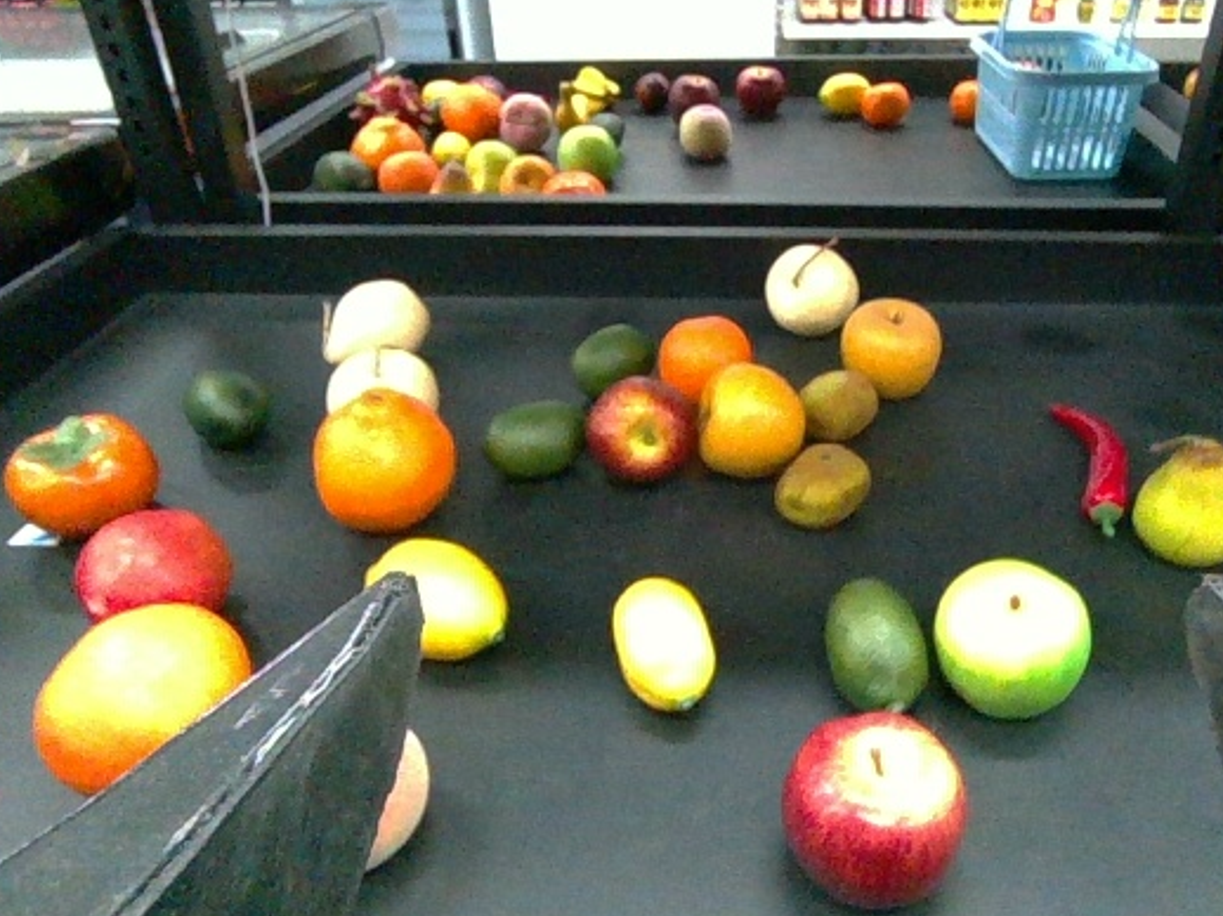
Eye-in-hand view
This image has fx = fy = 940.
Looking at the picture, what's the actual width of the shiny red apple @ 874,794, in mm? around 89 mm
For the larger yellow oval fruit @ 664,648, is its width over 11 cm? no
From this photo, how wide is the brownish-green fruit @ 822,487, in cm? around 7.5 cm
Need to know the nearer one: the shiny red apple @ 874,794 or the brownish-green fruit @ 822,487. the shiny red apple
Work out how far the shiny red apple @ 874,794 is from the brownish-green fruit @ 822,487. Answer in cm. around 28.5 cm
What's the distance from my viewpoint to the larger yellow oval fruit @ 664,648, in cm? around 55.9 cm
